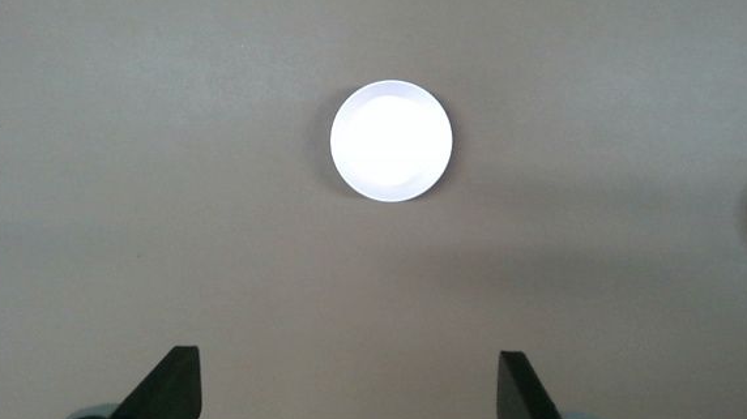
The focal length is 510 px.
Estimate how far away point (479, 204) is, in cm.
55.4
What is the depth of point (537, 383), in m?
0.13
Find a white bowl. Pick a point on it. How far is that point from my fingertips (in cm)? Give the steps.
Where the fingertips would meet: at (349, 379), depth ≈ 16.4 cm
White bowl: at (391, 142), depth ≈ 54.2 cm
Ahead = object depth - fingertip depth = 54.2 - 16.4 = 37.8 cm
Right of the fingertips ≈ 2.1 cm
Down from the fingertips ≈ -11.1 cm
Distance = √(ahead² + right² + down²) = √(37.8² + 2.1² + (-11.1)²) = 39.5 cm
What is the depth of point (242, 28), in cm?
53.0
